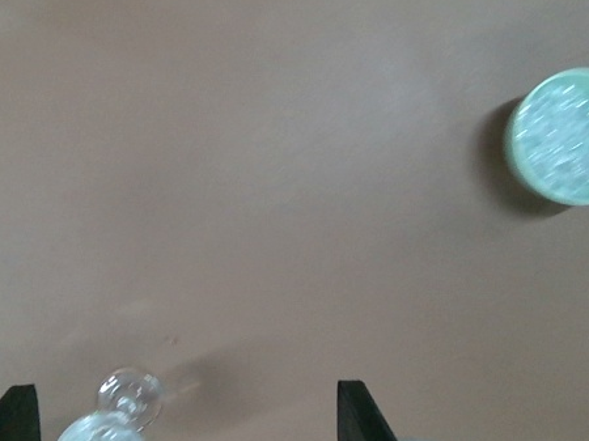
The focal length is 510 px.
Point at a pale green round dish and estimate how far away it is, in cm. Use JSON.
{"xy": [573, 132], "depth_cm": 51.6}
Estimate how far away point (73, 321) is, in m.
0.55
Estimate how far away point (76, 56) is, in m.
0.55
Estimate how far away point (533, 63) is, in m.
0.56
